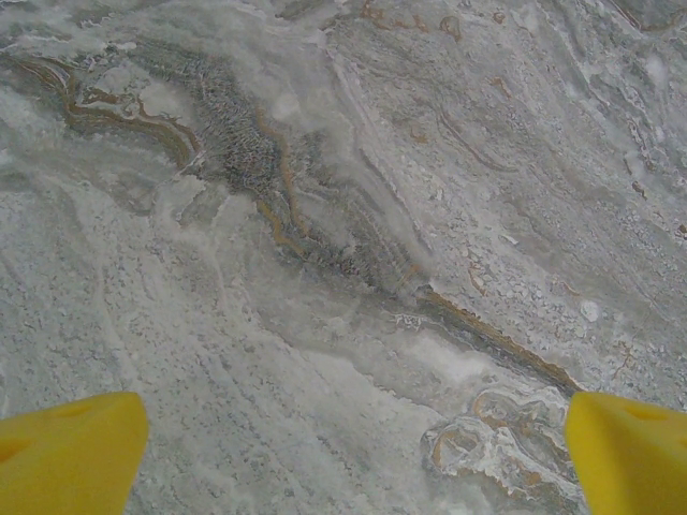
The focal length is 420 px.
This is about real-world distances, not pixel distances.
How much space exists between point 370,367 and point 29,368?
0.12 m

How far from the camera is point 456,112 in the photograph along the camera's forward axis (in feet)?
0.71

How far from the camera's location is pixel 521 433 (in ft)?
0.60

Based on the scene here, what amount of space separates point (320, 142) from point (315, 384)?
10.7 centimetres

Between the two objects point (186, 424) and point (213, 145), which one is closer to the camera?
point (186, 424)

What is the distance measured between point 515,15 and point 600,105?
7.2 centimetres

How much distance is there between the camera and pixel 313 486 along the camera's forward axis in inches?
6.19

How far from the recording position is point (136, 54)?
18.3 centimetres

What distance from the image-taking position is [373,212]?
7.52 inches

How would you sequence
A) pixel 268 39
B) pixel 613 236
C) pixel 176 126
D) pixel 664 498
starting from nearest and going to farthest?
pixel 664 498 → pixel 176 126 → pixel 268 39 → pixel 613 236

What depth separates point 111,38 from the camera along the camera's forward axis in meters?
0.18

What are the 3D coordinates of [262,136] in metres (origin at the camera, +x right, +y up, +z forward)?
(-0.038, 0.054, 0.187)

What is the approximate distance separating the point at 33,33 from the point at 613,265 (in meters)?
0.29

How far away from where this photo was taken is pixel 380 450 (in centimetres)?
16.6

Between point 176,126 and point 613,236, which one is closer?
point 176,126

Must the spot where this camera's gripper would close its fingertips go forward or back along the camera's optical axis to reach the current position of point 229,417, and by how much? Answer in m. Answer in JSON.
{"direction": "forward", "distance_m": 0.063}

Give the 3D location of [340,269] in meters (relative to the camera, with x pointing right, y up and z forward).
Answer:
(-0.003, -0.005, 0.181)

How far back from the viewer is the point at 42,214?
15.8 centimetres

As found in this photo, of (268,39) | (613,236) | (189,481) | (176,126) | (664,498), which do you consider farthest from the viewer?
(613,236)

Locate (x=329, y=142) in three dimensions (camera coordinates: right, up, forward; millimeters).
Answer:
(-9, 54, 195)

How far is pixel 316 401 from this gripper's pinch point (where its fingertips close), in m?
0.08

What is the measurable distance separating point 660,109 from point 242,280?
0.27 metres

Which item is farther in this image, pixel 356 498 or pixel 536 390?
pixel 536 390

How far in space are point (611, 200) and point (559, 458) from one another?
0.449 feet

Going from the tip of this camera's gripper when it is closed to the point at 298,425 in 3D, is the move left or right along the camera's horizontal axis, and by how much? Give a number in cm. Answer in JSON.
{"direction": "left", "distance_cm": 2.0}

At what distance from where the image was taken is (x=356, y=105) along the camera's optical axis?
0.20 m

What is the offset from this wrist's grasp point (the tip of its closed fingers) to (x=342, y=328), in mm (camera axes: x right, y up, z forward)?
(-4, 6, 82)
